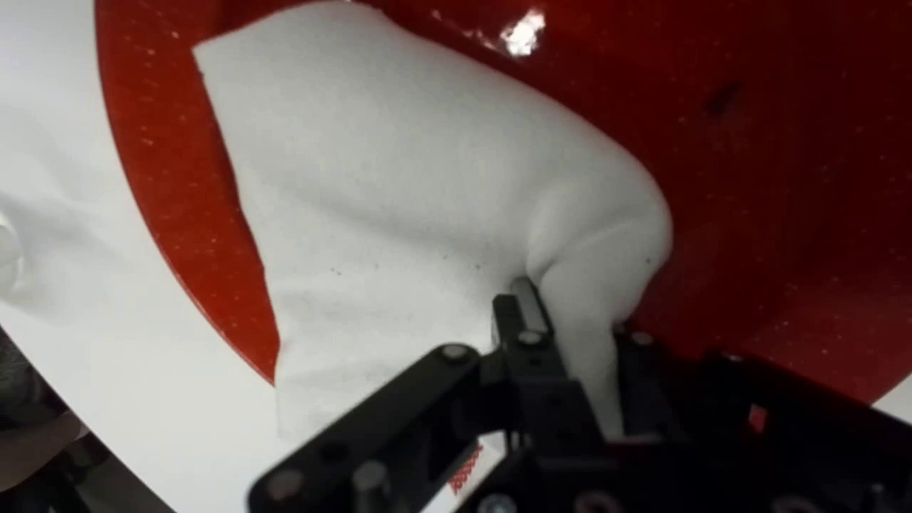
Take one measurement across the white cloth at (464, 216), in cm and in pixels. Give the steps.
True size ~ 14.0 cm
Opposite edges: (247, 220), (667, 213)
Size in the image = sqrt((667 - 247)**2 + (220 - 213)**2) = 420 px
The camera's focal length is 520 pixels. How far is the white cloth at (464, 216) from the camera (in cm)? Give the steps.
Depth = focal length * true size / size in the image = 520 * 14.0 / 420 = 17.3 cm
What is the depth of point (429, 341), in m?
0.18
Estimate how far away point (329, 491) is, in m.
0.08
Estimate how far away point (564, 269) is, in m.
0.14
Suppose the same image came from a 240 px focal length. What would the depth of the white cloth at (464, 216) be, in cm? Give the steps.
Depth = focal length * true size / size in the image = 240 * 14.0 / 420 = 8.0 cm
